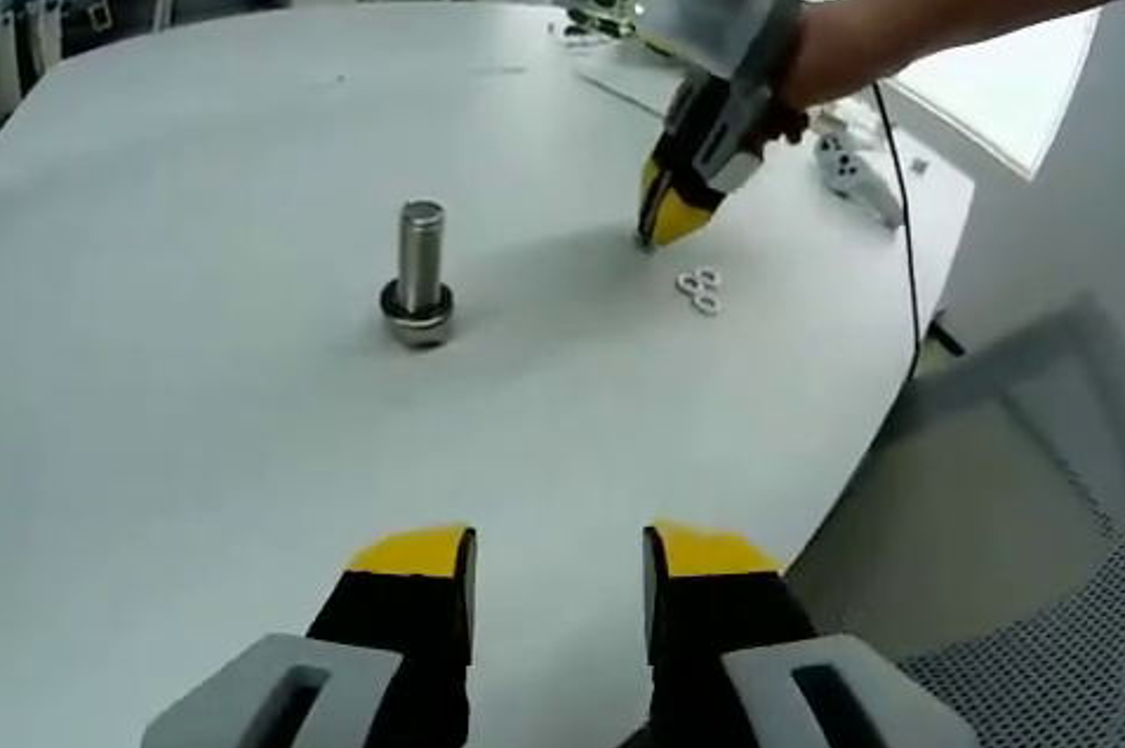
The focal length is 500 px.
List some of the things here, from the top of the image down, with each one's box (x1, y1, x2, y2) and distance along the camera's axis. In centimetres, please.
1. white game controller: [814, 127, 904, 231], 55.4 cm
2. metal bolt: [379, 200, 454, 348], 22.6 cm

